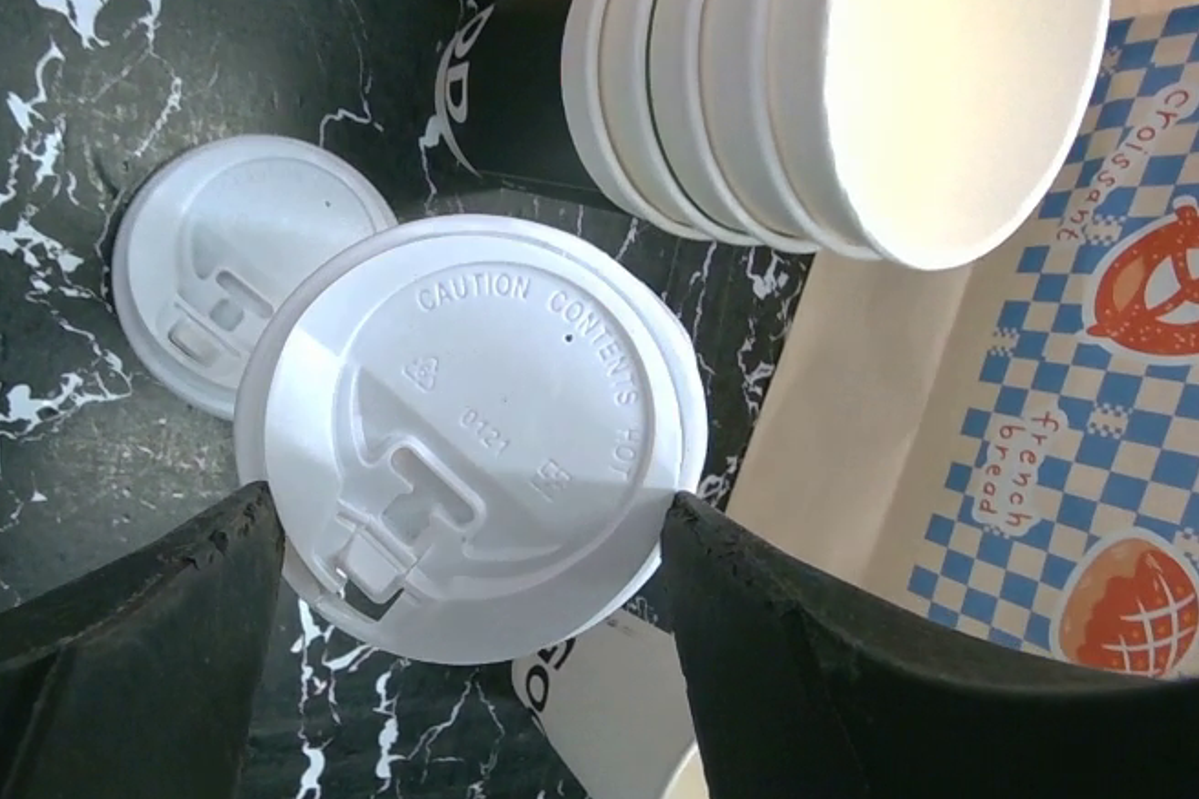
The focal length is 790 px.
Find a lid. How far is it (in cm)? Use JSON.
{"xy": [256, 205], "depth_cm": 23.3}
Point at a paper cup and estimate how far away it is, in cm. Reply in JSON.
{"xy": [602, 684], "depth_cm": 30.9}
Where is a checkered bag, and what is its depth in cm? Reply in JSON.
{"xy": [1097, 531], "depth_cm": 28.0}
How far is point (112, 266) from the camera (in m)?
0.243
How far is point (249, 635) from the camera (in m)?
0.121
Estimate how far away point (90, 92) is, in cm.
22.9
